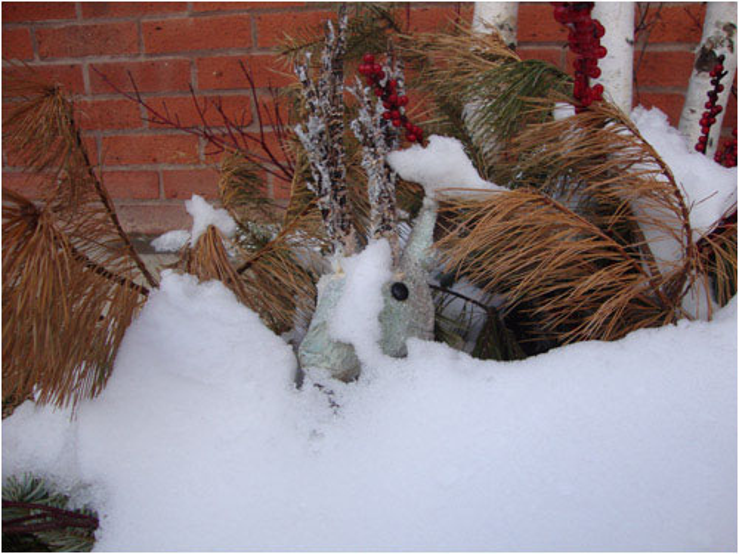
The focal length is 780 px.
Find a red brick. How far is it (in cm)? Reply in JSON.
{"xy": [197, 34], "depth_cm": 142.5}
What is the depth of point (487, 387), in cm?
64.2
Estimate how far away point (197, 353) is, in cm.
66.6
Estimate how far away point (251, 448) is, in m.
0.632
